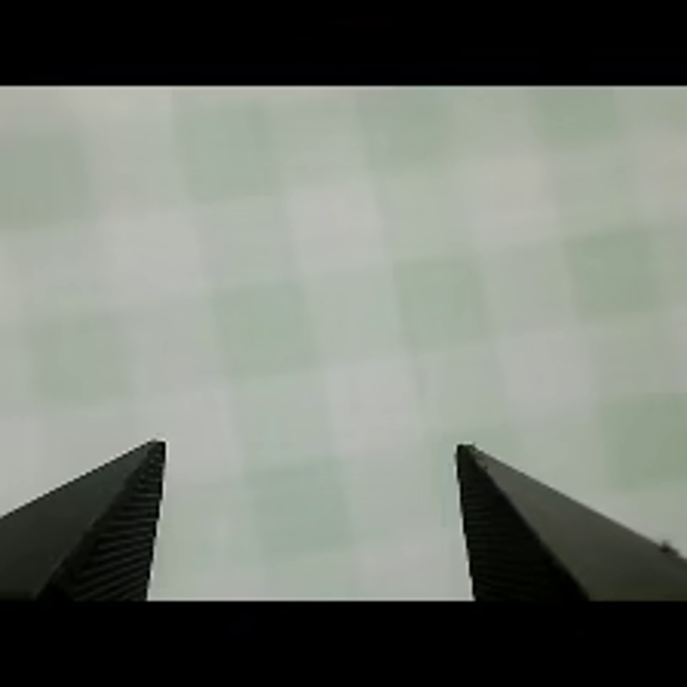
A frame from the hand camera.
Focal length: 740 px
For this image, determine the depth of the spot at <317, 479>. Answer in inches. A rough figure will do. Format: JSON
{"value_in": 12}
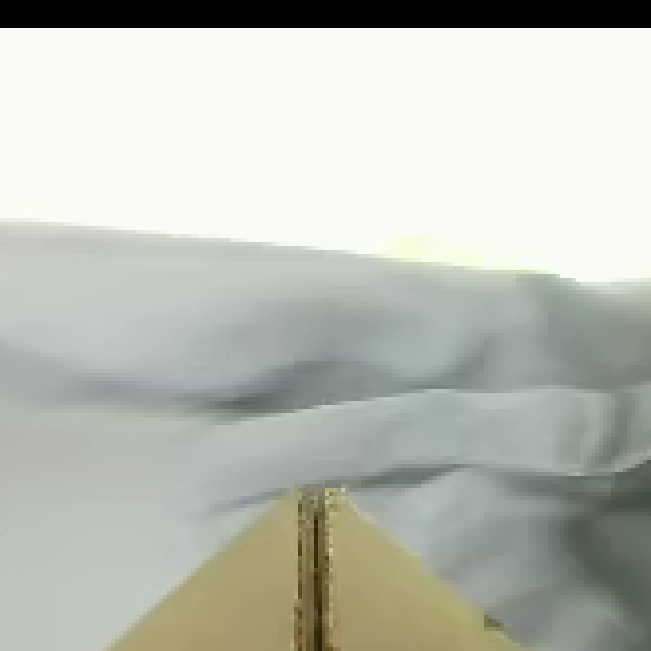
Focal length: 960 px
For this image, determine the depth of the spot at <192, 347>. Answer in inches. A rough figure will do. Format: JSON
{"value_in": 12}
